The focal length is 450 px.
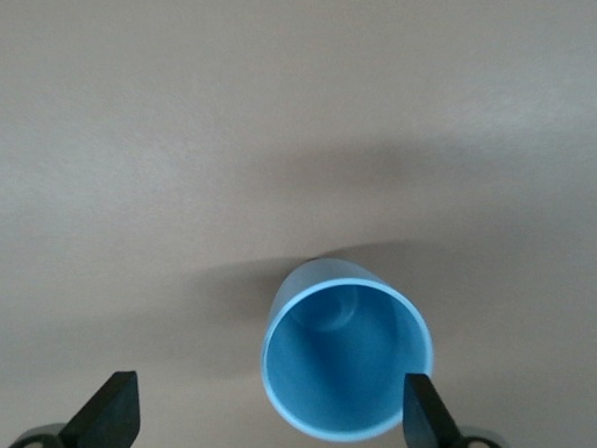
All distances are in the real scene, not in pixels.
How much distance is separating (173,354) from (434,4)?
0.916 feet

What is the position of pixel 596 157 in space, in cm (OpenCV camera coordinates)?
(20.0, -4.5, 30.1)

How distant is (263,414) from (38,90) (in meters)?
0.252

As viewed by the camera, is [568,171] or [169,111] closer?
[169,111]

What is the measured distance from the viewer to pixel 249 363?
30.2cm

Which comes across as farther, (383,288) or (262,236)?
(262,236)

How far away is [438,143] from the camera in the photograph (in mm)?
292

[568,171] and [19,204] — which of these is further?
[568,171]

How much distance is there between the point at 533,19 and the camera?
286 mm

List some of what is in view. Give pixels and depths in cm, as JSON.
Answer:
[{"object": "blue cup", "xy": [348, 357], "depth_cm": 26.2}]

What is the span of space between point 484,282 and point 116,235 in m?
0.245

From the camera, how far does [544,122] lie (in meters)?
0.295

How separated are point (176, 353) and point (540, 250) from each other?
0.256 meters

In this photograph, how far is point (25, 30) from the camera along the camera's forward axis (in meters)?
0.265

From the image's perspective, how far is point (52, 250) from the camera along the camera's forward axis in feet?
0.926

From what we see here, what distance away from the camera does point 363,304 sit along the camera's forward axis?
0.287m

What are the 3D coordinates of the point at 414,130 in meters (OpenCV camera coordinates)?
(0.075, -0.060, 0.289)

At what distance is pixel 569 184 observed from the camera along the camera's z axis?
30.2 cm
